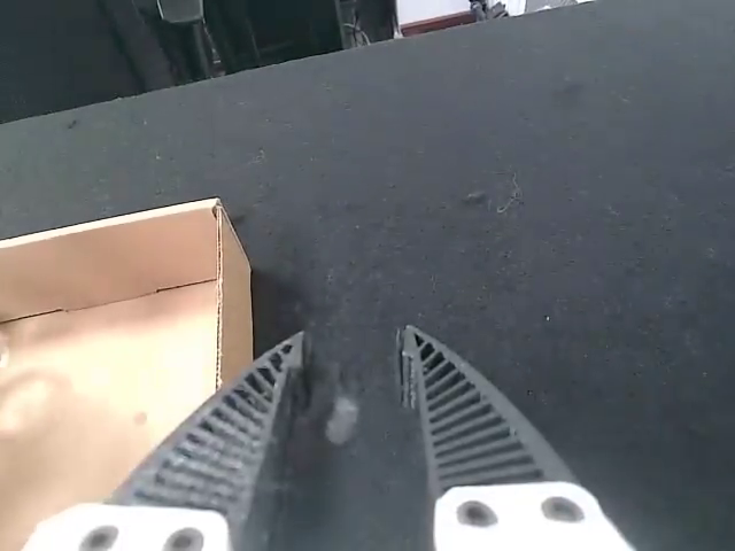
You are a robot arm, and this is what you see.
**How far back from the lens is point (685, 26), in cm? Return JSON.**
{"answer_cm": 32.3}

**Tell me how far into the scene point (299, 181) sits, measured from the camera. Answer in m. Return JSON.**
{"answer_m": 0.297}

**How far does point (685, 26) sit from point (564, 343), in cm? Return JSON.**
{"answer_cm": 24.1}

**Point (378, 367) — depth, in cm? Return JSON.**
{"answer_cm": 22.2}

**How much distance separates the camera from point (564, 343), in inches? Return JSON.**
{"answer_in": 8.5}

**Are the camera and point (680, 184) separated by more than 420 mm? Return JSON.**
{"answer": false}

